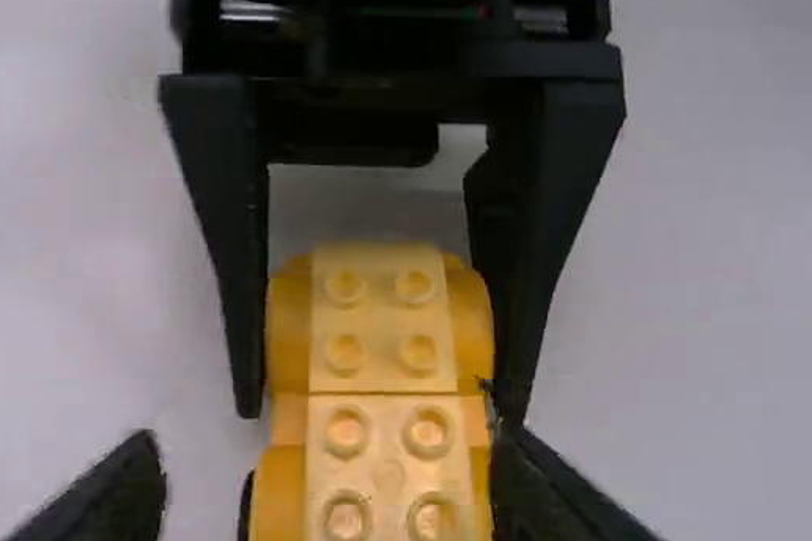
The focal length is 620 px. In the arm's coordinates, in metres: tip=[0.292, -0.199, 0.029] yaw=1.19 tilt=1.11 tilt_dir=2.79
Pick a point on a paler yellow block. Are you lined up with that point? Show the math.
Paler yellow block: pixel (369, 511)
Where the gripper would land if it went straight down: (335, 499)
Gap right in the picture ≈ 0.006 m
Gap up in the picture ≈ -0.003 m
Picture right, in the arm's axes = (cos(yaw), sin(yaw)) = (cos(1.19), sin(1.19)) = (0.372, 0.928)
Picture up, in the arm's axes = (-sin(yaw), cos(yaw)) = (-0.928, 0.372)
Move = gap right · picture right + gap up · picture up = 0.006 · (0.372, 0.928) + (-0.003) · (-0.928, 0.372) = (0.005, 0.004) m
Target = tip + move = (0.292, -0.199) + (0.005, 0.004) = (0.297, -0.195) m
Length of the move = √(0.005² + 0.004²) = 0.006 m
Lined up (within 0.02 m)? 0.006 < 0.02, so yes
